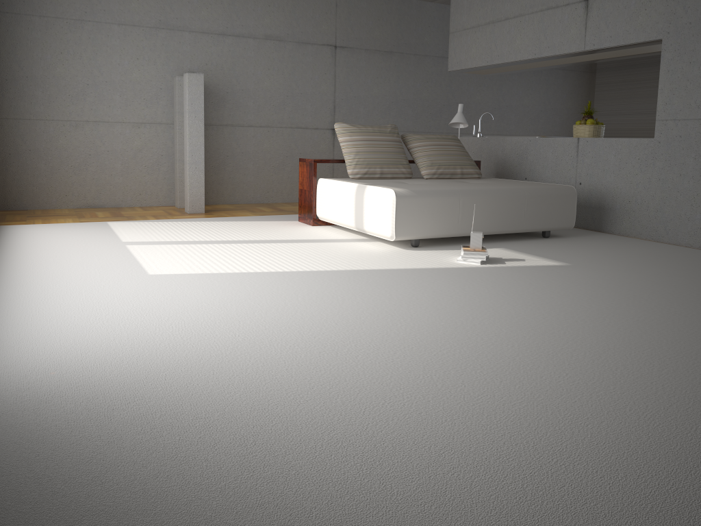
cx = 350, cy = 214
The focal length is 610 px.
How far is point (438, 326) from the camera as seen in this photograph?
9.97 feet

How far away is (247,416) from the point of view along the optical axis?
201 cm

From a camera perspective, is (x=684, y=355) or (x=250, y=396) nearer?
(x=250, y=396)

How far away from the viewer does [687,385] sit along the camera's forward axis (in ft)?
7.72

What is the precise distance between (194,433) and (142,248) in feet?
10.9

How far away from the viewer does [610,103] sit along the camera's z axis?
11222mm

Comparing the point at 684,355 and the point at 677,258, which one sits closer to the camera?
the point at 684,355

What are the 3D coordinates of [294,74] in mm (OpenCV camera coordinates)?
(-805, -2014, 8735)

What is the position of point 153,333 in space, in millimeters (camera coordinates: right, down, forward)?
(-921, 556, 2823)

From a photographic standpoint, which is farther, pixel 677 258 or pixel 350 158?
pixel 350 158

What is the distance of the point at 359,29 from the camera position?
9.12 meters

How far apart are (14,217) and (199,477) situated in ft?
19.8

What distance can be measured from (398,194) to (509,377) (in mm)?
2835

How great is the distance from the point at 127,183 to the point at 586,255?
18.6 ft

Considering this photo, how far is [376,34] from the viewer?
9.26 metres

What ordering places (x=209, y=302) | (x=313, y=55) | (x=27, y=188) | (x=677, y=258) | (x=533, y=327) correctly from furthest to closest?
(x=313, y=55) → (x=27, y=188) → (x=677, y=258) → (x=209, y=302) → (x=533, y=327)

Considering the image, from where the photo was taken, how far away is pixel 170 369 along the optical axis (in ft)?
7.85

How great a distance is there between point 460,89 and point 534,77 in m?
1.67

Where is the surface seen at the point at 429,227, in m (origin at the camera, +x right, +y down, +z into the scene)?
(0.69, 0.11, 5.26)

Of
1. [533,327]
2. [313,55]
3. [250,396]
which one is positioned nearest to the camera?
[250,396]

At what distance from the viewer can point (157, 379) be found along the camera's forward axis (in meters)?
2.30

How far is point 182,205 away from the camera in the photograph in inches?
310

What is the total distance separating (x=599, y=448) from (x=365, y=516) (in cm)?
81
